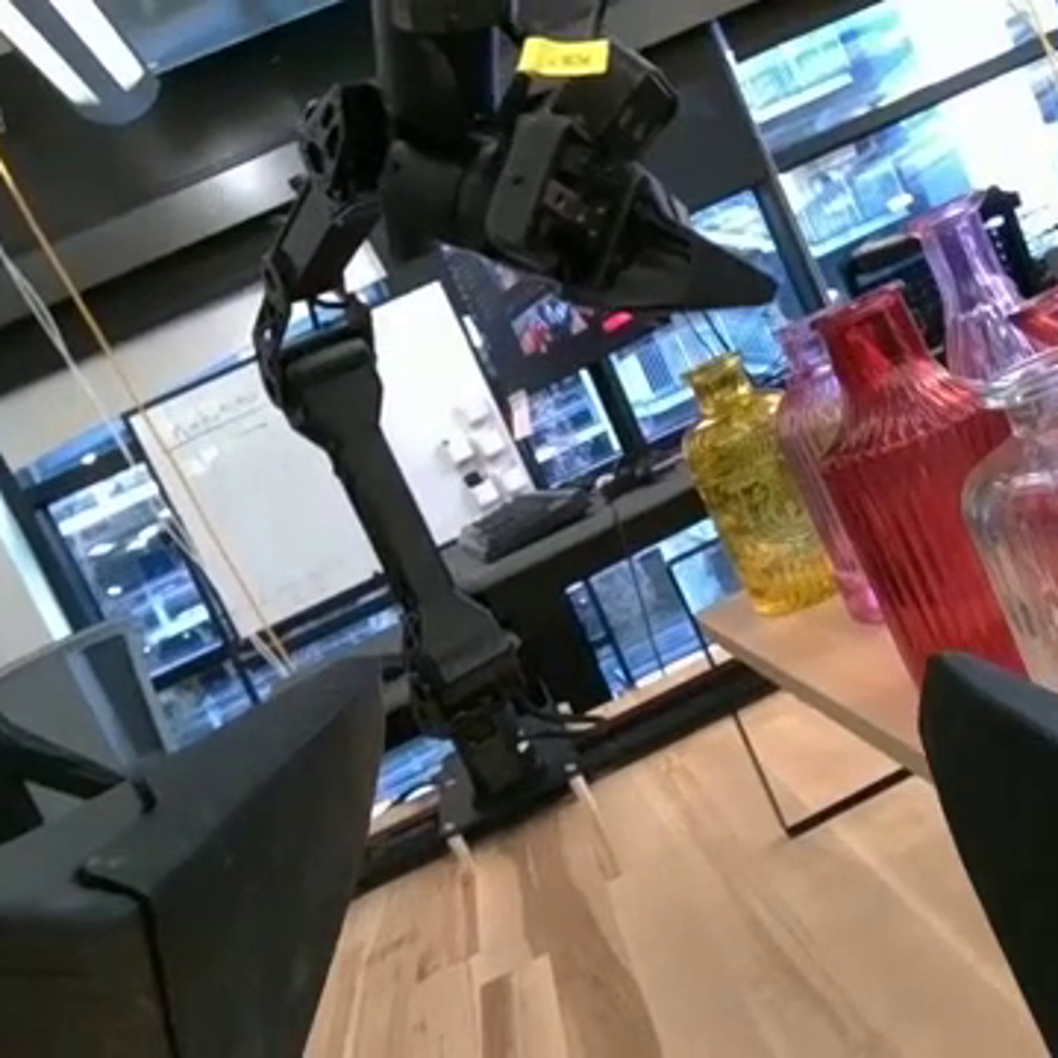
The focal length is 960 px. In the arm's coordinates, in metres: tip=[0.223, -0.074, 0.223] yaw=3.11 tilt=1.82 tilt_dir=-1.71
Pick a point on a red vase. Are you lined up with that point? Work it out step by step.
Red vase: at (924, 430)
Going straight down, the gripper lands: below the picture
Offset right in the picture: about 0.098 m
Offset up in the picture: about 0.170 m
Picture right, in the arm's axes = (cos(yaw), sin(yaw)) = (cos(3.11), sin(3.11)) = (-1.000, 0.032)
Picture up, in the arm's axes = (-sin(yaw), cos(yaw)) = (-0.032, -1.000)
Move = offset right * picture right + offset up * picture up = 0.098 * (-1.000, 0.032) + 0.170 * (-0.032, -1.000) = (-0.103, -0.167) m
Goal = tip + move = (0.223, -0.074) + (-0.103, -0.167) = (0.120, -0.241) m
Distance to move = sqrt((-0.103)^2 + (-0.167)^2) = 0.196 m
Lined up (within 0.02 m)? 0.196 >= 0.02, so no
